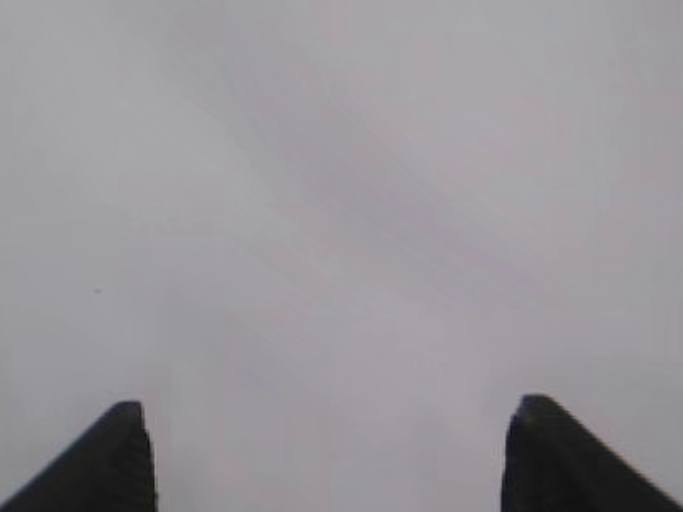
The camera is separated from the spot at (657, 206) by 32.0 cm.
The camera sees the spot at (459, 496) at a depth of 32.9 cm.
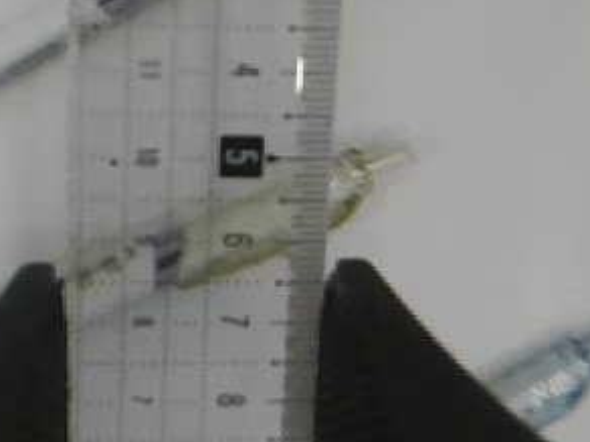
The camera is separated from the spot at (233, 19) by 11.1 cm.
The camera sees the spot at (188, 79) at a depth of 11.2 cm.
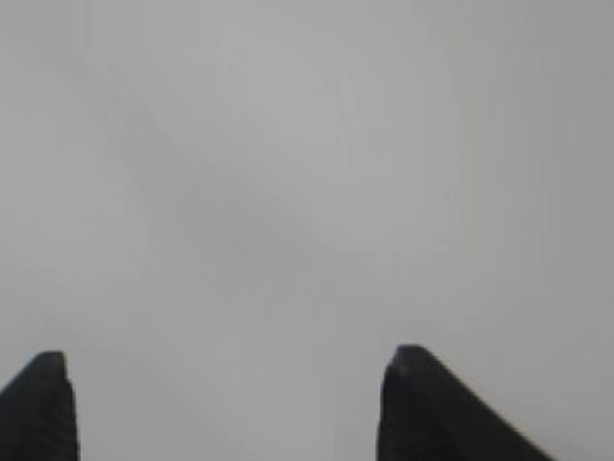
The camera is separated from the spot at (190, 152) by 33.3 cm.
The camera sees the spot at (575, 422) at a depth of 36.0 cm.
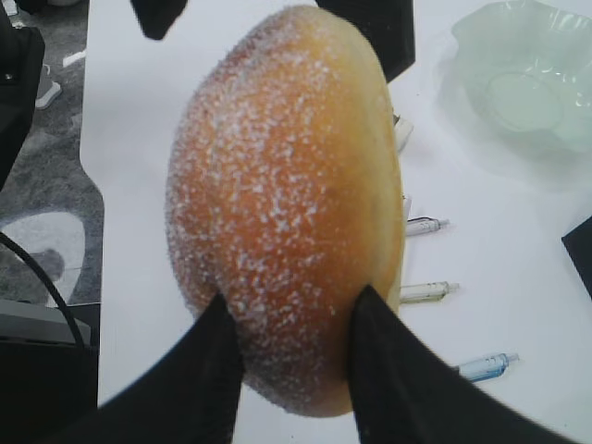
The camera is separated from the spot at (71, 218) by 125.6 cm.
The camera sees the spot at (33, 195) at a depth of 128.7 cm.
